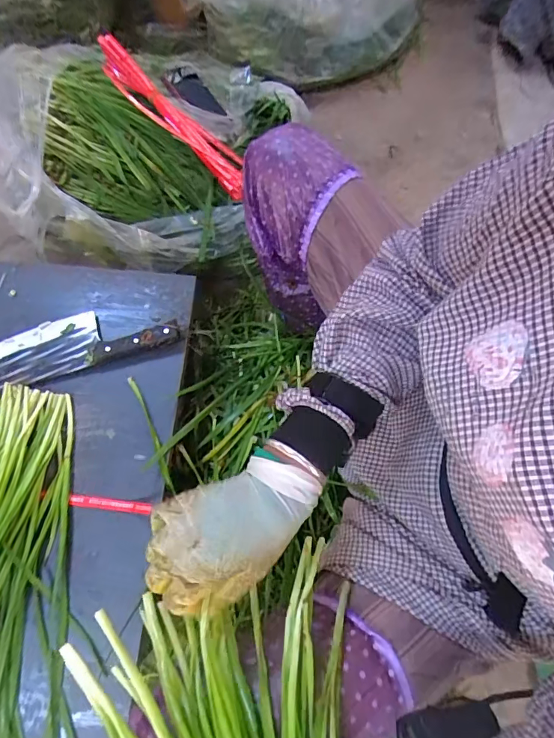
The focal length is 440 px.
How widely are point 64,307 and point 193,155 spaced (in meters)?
0.379

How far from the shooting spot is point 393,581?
41.5 cm

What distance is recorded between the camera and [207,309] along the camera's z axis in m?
1.020

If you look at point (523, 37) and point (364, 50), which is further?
point (364, 50)

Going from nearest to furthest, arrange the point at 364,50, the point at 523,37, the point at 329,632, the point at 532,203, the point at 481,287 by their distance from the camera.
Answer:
the point at 532,203 → the point at 481,287 → the point at 329,632 → the point at 523,37 → the point at 364,50

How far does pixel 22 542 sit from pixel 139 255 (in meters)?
0.497

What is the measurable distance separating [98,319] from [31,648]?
41.3 cm

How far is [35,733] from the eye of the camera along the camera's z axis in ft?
1.506

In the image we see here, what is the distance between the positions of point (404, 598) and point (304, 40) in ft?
5.199

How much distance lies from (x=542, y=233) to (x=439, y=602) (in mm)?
330

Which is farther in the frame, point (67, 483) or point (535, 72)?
point (535, 72)

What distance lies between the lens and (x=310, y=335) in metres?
0.731

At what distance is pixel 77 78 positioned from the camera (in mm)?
737

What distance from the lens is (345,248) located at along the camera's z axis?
0.536 metres

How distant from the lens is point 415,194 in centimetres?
124.7

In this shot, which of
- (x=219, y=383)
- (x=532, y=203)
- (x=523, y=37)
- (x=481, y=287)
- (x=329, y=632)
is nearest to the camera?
(x=532, y=203)

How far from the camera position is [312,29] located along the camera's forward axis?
4.553ft

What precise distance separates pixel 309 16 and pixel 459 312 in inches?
58.42

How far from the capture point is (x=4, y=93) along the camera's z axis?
28.02 inches

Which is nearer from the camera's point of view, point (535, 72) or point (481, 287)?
point (481, 287)

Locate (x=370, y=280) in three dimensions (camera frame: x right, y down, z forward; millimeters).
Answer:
(86, -82, 400)

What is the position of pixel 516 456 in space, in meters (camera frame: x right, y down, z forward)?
(0.130, 0.047, 0.236)

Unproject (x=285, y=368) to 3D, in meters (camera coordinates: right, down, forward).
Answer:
(0.014, -0.001, 0.684)
